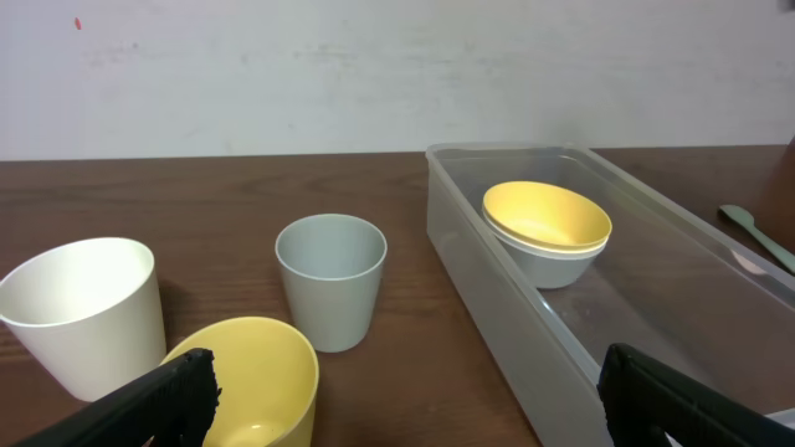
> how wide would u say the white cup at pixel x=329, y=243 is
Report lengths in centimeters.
About 6.6 centimeters, judging by the image.
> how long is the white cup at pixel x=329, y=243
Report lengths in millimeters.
Roughly 101 millimeters at its longest.
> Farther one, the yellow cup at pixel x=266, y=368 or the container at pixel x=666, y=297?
The container is farther.
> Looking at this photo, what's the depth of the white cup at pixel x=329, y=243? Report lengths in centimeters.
Roughly 31.9 centimeters from the viewpoint.
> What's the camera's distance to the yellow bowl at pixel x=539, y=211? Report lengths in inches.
16.6 inches.
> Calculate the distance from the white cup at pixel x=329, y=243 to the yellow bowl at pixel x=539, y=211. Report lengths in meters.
About 0.228 meters apart.
